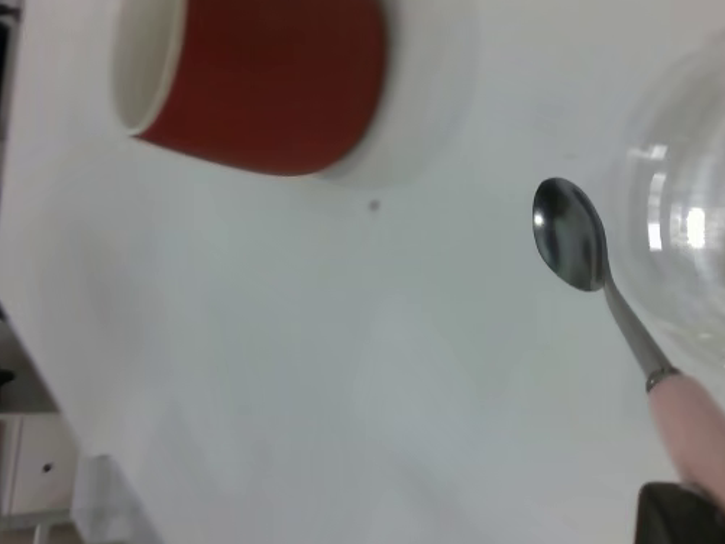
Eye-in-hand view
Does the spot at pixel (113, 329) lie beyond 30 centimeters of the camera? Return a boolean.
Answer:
true
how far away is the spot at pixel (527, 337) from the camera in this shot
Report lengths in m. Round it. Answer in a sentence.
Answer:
Looking through the camera, the spot at pixel (527, 337) is about 0.29 meters away.
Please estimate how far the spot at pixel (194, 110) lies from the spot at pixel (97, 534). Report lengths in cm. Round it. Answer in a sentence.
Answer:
From the spot at pixel (194, 110) to the spot at pixel (97, 534) it is 140 centimeters.
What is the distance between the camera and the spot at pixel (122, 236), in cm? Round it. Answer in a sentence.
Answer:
The spot at pixel (122, 236) sits 62 centimeters from the camera.
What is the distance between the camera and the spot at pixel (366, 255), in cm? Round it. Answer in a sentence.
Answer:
The spot at pixel (366, 255) sits 37 centimeters from the camera.
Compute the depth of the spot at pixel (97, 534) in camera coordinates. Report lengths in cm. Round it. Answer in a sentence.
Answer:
The distance from the camera to the spot at pixel (97, 534) is 156 centimeters.
